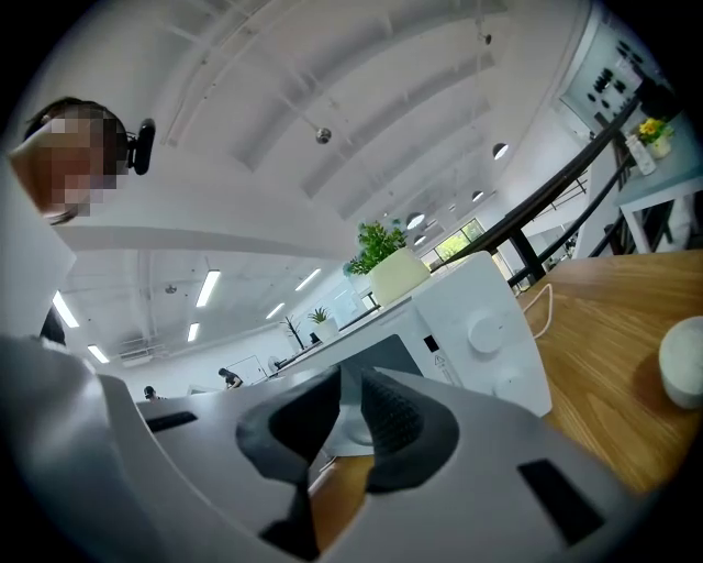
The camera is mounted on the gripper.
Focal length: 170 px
How far away does the point at x=267, y=197 sit from the point where this was shot? Tell me briefly.

Maybe 197 centimetres.

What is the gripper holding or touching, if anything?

It doesn't appear to be holding anything.

The microwave at x=484, y=331 is how far from the camera? Tell me briefly.

The camera is 14 centimetres from the microwave at x=484, y=331.

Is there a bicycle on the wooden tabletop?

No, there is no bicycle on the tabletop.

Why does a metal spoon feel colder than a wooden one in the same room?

Metal conducts heat away from your hand faster than wood does.

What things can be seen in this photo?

A white microwave, potted plants, a wooden table, a white cup, a railing, ceiling lights and people.

Does the point at x=286, y=211 or the point at x=337, y=255 sit farther from the camera? Tell me briefly.

The point at x=337, y=255 sits farther back.

